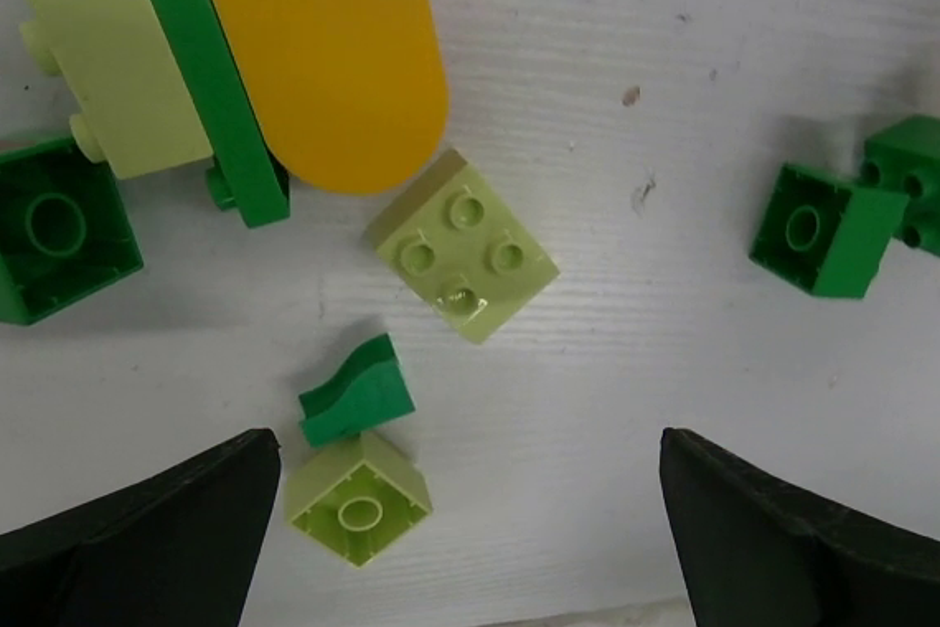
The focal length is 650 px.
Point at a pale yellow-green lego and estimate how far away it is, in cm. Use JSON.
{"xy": [94, 35], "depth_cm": 11.1}
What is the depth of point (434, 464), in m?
0.219
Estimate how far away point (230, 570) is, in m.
0.125
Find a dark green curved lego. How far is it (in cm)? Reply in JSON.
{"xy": [365, 396], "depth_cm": 18.1}
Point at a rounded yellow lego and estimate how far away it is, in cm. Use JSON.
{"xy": [337, 51], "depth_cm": 12.2}
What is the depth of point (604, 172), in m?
0.182
